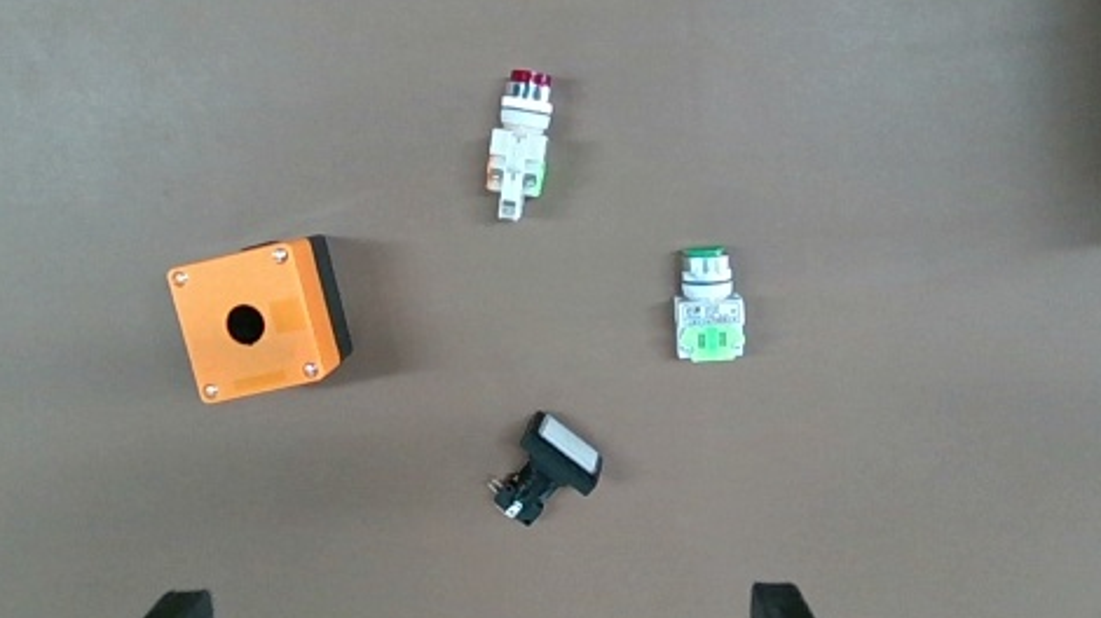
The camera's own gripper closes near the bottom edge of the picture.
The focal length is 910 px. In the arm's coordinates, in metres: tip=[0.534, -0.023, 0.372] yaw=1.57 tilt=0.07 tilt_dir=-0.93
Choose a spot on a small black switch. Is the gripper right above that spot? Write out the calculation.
Small black switch: at (551, 469)
Spot straight below the gripper: (567, 284)
Gap right in the image ≈ -0.009 m
Gap up in the image ≈ -0.101 m
Image right, in the arm's axes = (cos(yaw), sin(yaw)) = (cos(1.57), sin(1.57)) = (0.001, 1.000)
Image up, in the arm's axes = (-sin(yaw), cos(yaw)) = (-1.000, 0.001)
Move = gap right × image right + gap up × image up = -0.009 × (0.001, 1.000) + (-0.101) × (-1.000, 0.001) = (0.101, -0.009) m
Goal = tip + move = (0.534, -0.023) + (0.101, -0.009) = (0.635, -0.032) m
Distance to move = √(0.101² + (-0.009)²) = 0.101 m
Lined up (within 0.02 m)? 0.101 ≥ 0.02, so no
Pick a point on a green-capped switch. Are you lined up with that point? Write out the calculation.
Green-capped switch: at (708, 307)
Spot straight below the gripper: (567, 284)
Gap right in the image ≈ 0.080 m
Gap up in the image ≈ -0.010 m
Image right, in the arm's axes = (cos(yaw), sin(yaw)) = (cos(1.57), sin(1.57)) = (0.001, 1.000)
Image up, in the arm's axes = (-sin(yaw), cos(yaw)) = (-1.000, 0.001)
Move = gap right × image right + gap up × image up = 0.080 × (0.001, 1.000) + (-0.010) × (-1.000, 0.001) = (0.010, 0.080) m
Goal = tip + move = (0.534, -0.023) + (0.010, 0.080) = (0.544, 0.057) m
Distance to move = √(0.010² + 0.080²) = 0.081 m
Lined up (within 0.02 m)? 0.081 ≥ 0.02, so no
